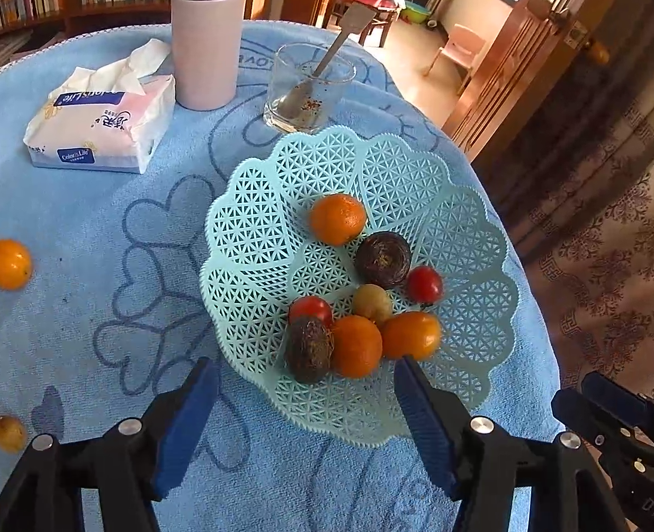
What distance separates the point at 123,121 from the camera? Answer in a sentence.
The depth at the point at 123,121 is 19.5 cm.
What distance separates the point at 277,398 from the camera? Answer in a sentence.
The depth at the point at 277,398 is 15.1 cm.
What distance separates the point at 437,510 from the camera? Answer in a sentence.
The depth at the point at 437,510 is 17.9 cm.
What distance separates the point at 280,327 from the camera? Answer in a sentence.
The depth at the point at 280,327 is 20.8 cm.
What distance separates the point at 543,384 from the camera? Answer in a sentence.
The depth at the point at 543,384 is 21.9 cm.
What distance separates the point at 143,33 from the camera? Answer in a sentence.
The depth at the point at 143,33 is 28.2 cm.
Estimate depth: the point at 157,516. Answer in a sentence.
In this image, the depth of the point at 157,516 is roughly 13.6 cm.
